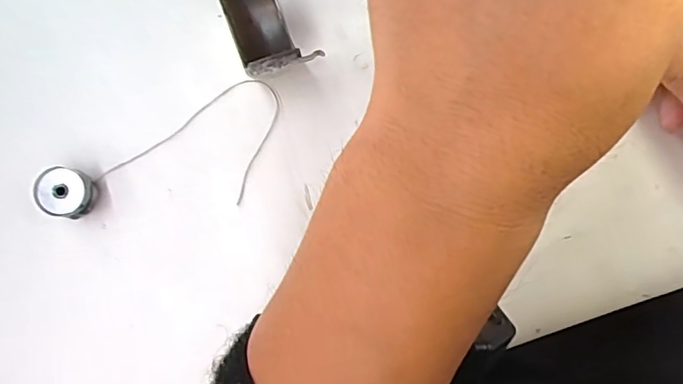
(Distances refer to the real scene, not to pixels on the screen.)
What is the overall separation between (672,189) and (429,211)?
195 mm

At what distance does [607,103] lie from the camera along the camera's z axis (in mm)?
109

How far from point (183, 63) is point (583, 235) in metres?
0.221

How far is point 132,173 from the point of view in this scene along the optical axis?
0.241 m

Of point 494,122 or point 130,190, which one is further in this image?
point 130,190

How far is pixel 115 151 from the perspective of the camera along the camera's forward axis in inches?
9.71

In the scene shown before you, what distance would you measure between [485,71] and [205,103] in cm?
16.9

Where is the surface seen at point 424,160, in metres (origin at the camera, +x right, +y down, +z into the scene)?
(0.021, -0.008, 0.124)

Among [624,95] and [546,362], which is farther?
[546,362]

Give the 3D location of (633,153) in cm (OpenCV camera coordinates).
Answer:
(14.9, -1.9, 25.4)

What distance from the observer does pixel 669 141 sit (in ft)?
0.839

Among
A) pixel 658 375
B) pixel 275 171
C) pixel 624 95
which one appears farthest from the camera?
pixel 658 375

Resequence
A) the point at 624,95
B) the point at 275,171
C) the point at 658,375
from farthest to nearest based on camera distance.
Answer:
the point at 658,375 → the point at 275,171 → the point at 624,95

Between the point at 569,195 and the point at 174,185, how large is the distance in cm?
19.5

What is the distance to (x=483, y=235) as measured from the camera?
0.122 metres

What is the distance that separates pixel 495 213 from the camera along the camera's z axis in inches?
4.72

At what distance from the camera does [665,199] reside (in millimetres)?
252

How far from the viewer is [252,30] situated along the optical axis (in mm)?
248

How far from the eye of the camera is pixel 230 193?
241 millimetres

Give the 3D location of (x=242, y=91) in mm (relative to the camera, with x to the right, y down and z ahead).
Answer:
(-49, -50, 248)

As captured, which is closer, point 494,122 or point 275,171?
point 494,122

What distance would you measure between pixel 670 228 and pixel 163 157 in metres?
0.253

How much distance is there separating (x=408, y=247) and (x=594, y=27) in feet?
0.208
